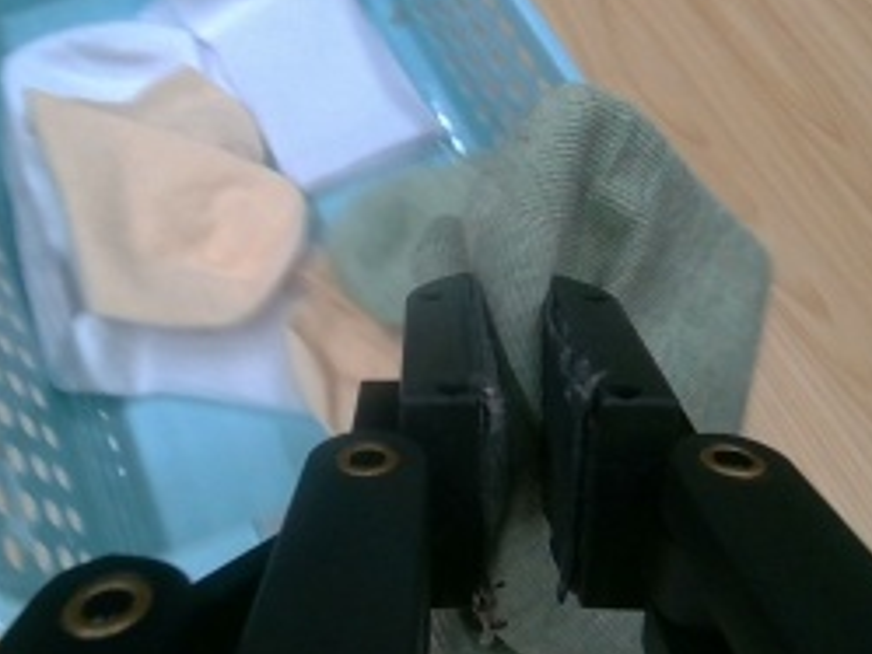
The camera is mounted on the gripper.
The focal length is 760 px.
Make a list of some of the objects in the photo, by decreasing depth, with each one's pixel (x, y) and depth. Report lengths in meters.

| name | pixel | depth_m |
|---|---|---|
| beige cloth | [173, 211] | 0.288 |
| beige cloth | [334, 344] | 0.280 |
| white cloth | [82, 351] | 0.268 |

